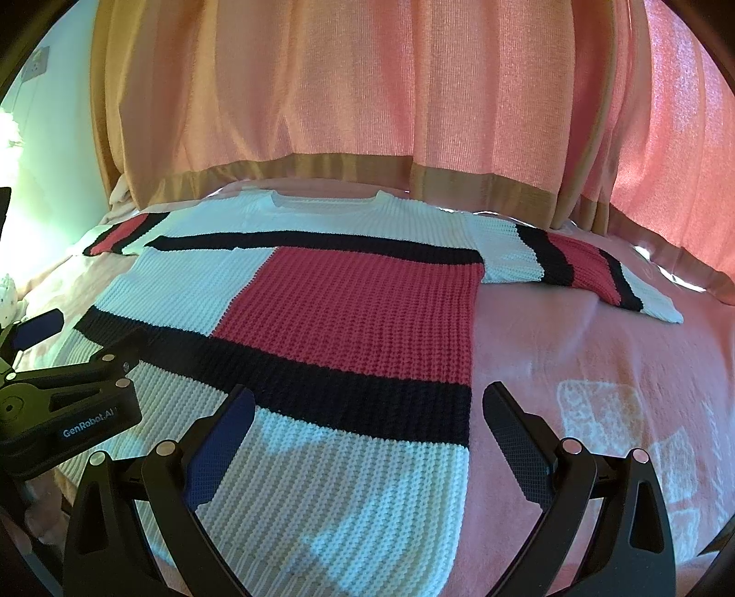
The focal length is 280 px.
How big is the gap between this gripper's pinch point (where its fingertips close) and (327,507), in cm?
9.1

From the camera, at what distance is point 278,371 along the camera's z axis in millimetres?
206

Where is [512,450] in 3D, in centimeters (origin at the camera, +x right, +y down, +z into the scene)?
(4.9, 5.1, 8.0)

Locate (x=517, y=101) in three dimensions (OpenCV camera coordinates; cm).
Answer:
(22.7, -31.9, 30.7)

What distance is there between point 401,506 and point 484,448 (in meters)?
0.079

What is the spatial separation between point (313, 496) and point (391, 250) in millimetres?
275

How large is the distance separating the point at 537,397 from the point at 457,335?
9.4cm

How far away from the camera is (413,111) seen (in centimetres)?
39.5

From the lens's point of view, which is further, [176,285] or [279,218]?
[279,218]

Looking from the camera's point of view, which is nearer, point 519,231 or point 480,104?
point 480,104

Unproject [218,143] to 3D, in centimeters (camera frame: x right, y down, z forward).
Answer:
(-30.8, -32.6, 43.4)

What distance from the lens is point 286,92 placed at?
0.381m

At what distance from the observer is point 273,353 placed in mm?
219

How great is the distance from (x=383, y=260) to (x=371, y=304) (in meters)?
0.075

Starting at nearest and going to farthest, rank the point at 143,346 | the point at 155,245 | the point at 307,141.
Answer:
the point at 143,346
the point at 155,245
the point at 307,141

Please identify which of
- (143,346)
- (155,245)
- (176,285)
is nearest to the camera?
(143,346)

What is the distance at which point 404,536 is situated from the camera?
12.4 centimetres

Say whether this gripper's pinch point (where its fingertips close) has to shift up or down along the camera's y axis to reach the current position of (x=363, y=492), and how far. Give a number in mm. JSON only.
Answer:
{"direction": "down", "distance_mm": 78}

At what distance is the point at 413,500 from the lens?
14.1 cm

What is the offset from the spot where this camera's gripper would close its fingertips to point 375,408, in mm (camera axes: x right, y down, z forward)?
(1, 35, 60)

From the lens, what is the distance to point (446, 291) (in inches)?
11.21

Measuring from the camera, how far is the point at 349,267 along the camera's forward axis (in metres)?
0.306

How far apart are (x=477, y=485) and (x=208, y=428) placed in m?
0.174

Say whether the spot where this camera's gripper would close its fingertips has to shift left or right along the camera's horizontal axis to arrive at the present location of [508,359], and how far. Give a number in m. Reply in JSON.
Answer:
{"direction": "right", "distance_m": 0.127}

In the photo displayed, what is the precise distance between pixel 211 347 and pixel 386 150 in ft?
1.419

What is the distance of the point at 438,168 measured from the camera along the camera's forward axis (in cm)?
40.6

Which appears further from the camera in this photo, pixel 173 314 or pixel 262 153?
pixel 262 153
